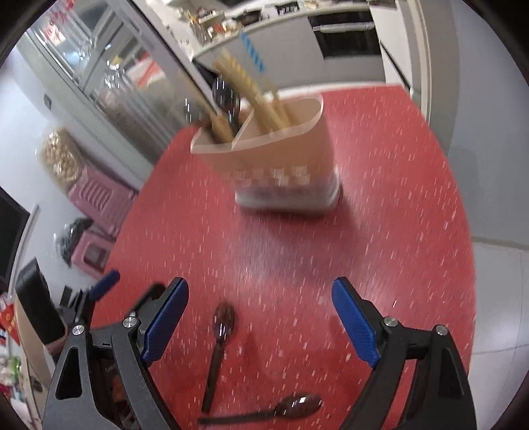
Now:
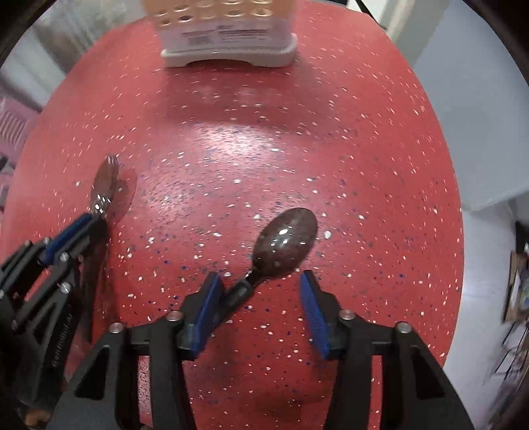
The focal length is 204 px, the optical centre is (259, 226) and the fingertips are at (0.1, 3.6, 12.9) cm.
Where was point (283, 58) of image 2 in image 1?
[329, 208]
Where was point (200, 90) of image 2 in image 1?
[269, 239]
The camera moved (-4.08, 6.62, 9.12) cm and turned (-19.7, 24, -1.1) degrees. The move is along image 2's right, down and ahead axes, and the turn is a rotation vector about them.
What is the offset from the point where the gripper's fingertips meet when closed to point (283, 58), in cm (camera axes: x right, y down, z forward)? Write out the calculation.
Same point in image 1: (329, 208)
Lens distortion: too large to triangulate
Depth ~ 16.0 cm
Right of the camera ~ 2.5 cm
Down from the camera ~ -17.8 cm
From the fingertips = (right, down, depth) - fingertips = (2.5, -17.8, 16.0) - (0.1, 3.6, 12.9) = (2.4, -21.4, 3.1) cm
Between the fingers? no
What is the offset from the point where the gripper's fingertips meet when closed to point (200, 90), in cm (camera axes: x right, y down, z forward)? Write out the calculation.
Same point in image 1: (269, 239)
Lens distortion: too large to triangulate
Depth ~ 17.3 cm
Right of the camera ~ -6.2 cm
Down from the camera ~ -14.3 cm
From the fingertips = (right, down, depth) - fingertips = (-6.2, -14.3, 17.3) - (0.1, 3.6, 12.9) = (-6.3, -17.9, 4.4) cm
Between the fingers? no
